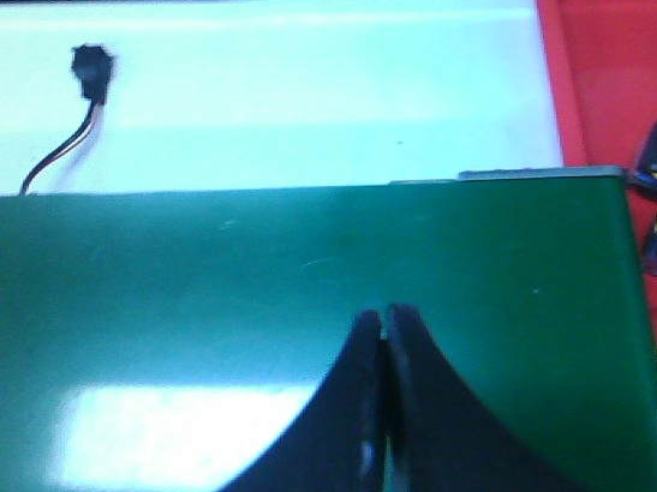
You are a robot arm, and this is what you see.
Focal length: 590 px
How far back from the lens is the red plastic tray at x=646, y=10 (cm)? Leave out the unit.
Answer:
39.3
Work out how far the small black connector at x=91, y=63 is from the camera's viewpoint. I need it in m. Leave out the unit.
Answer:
0.377
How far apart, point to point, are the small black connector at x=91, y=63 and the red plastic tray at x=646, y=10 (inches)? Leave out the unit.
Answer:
14.2
